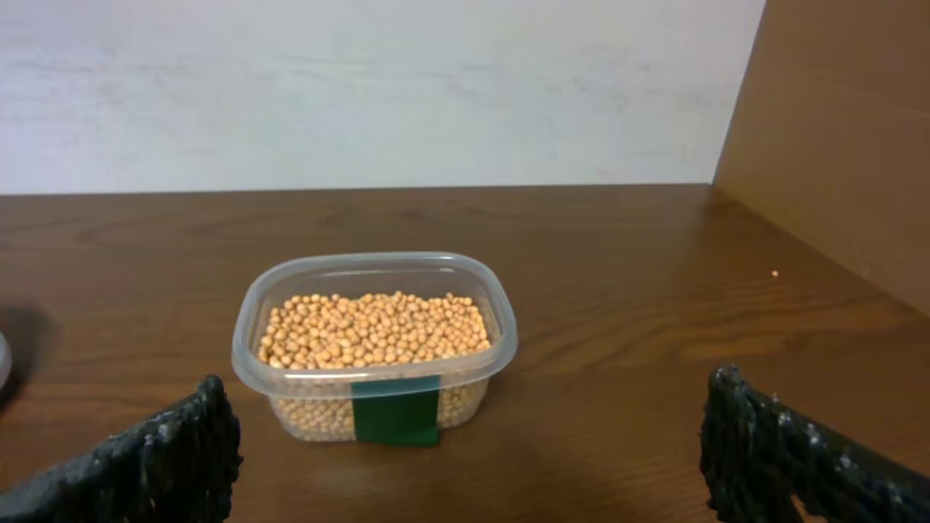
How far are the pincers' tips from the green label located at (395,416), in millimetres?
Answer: 176
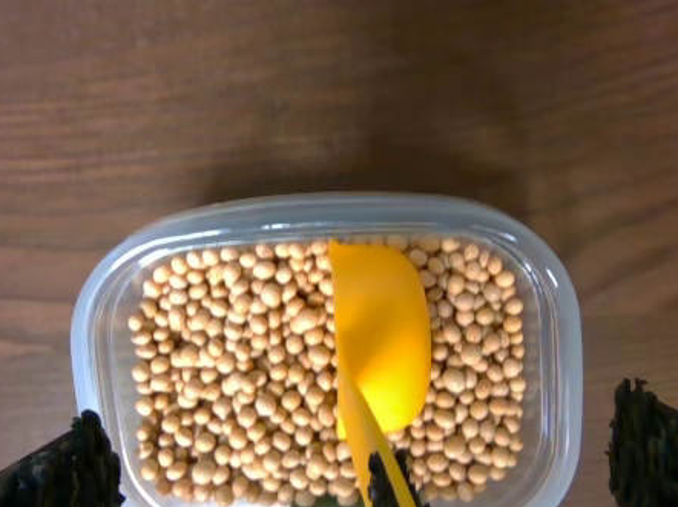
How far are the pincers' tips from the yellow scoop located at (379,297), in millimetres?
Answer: 62
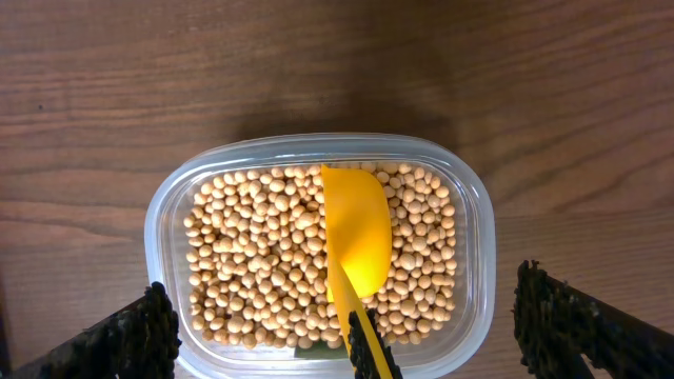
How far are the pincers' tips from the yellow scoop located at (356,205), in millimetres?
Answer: 62
